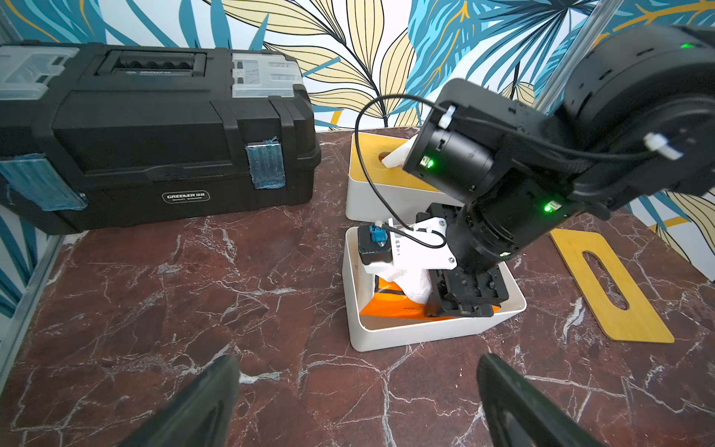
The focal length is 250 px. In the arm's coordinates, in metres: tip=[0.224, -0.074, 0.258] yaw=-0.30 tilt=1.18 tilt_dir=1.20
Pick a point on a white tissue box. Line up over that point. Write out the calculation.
White tissue box: at (375, 332)
Spot straight below the gripper: (319, 420)
Offset right in the picture ≈ 0.051 m
Offset up in the picture ≈ 0.069 m
Picture right, in the arm's axes = (cos(yaw), sin(yaw)) = (cos(-0.30), sin(-0.30)) = (0.955, -0.296)
Picture up, in the arm's axes = (-sin(yaw), cos(yaw)) = (0.296, 0.955)
Move = offset right × picture right + offset up × picture up = 0.051 × (0.955, -0.296) + 0.069 × (0.296, 0.955) = (0.069, 0.051) m
Goal = tip + move = (0.224, -0.074) + (0.069, 0.051) = (0.293, -0.023) m
Distance to move = √(0.069² + 0.051²) = 0.086 m
Lined up to begin with (within 0.02 m)? 0.086 ≥ 0.02, so no
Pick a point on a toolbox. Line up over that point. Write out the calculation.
Toolbox: at (140, 134)
Spot straight below the gripper: (319, 420)
Offset right in the picture ≈ -0.241 m
Offset up in the picture ≈ 0.242 m
Picture right, in the arm's axes = (cos(yaw), sin(yaw)) = (cos(-0.30), sin(-0.30)) = (0.955, -0.296)
Picture up, in the arm's axes = (-sin(yaw), cos(yaw)) = (0.296, 0.955)
Move = offset right × picture right + offset up × picture up = -0.241 × (0.955, -0.296) + 0.242 × (0.296, 0.955) = (-0.159, 0.302) m
Goal = tip + move = (0.224, -0.074) + (-0.159, 0.302) = (0.065, 0.228) m
Distance to move = √((-0.159)² + 0.302²) = 0.341 m
Lined up to begin with (within 0.02 m)? 0.341 ≥ 0.02, so no
